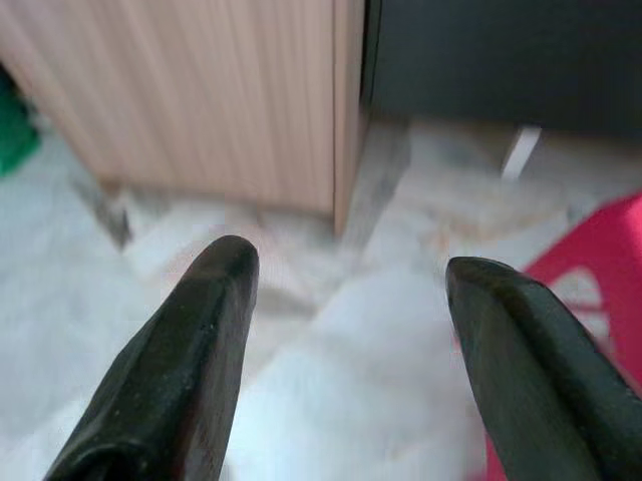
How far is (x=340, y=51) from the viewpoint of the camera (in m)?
0.56

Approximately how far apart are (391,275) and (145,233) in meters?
0.56

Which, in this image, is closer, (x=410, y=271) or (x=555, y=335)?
(x=555, y=335)

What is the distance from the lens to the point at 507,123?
0.78 metres

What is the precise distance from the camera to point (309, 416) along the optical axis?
711 mm

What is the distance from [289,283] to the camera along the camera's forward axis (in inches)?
33.79

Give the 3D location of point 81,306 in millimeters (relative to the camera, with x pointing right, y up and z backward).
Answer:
(-503, -142, -840)

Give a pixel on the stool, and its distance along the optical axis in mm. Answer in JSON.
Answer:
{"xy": [602, 272], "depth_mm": 403}

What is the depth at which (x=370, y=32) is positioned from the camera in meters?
0.69

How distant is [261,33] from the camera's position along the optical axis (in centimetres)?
54.9

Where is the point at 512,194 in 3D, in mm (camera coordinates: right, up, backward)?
(446, 102, -976)

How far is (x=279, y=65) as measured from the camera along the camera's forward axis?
585 mm

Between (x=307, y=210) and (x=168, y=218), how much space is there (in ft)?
1.10

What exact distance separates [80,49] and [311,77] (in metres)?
0.37

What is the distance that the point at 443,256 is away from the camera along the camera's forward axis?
2.914 ft

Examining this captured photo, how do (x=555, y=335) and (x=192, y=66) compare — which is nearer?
(x=555, y=335)

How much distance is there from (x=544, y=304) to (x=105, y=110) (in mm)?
842

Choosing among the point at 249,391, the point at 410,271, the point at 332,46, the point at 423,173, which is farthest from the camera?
the point at 423,173
